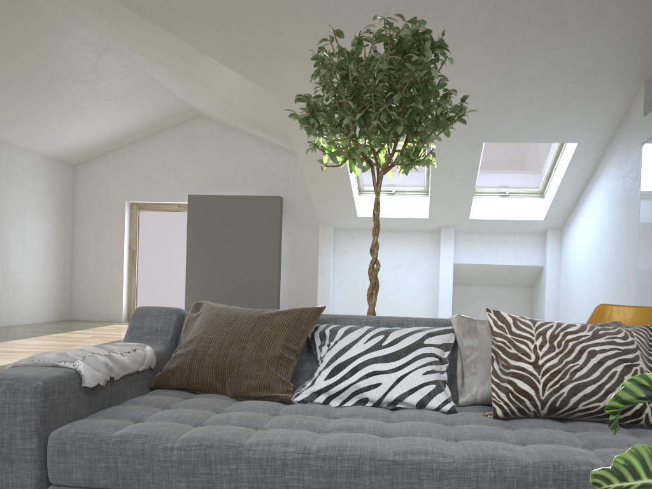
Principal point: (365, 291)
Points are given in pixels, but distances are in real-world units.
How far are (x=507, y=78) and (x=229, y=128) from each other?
5.77 metres

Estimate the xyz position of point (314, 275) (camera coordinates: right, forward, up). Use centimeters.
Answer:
(-86, 972, 28)

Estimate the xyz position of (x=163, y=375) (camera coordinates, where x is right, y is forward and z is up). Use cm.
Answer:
(-71, 200, -30)

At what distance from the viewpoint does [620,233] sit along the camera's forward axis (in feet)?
19.5

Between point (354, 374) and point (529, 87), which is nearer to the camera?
point (354, 374)

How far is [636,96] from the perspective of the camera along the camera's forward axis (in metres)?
5.64

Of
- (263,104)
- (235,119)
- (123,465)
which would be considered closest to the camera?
(123,465)

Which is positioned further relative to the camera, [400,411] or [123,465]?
[400,411]

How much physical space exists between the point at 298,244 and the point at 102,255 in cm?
356

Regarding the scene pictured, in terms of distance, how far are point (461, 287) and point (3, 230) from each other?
23.5ft

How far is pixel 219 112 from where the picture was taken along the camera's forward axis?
874 centimetres

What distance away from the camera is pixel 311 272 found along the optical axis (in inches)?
383

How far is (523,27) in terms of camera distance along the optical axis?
16.2 ft

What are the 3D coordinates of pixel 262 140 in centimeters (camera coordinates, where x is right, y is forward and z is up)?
(-178, 980, 262)

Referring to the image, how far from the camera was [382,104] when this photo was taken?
246 cm

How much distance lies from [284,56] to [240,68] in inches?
20.0

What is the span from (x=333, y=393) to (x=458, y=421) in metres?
0.41

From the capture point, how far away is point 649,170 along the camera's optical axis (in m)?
5.26

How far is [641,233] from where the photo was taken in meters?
5.39

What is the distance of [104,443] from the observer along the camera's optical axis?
4.71ft

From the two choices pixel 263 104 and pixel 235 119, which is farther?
pixel 235 119

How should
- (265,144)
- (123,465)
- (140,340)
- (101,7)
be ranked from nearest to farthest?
(123,465) < (140,340) < (101,7) < (265,144)

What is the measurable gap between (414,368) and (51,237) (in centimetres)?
955
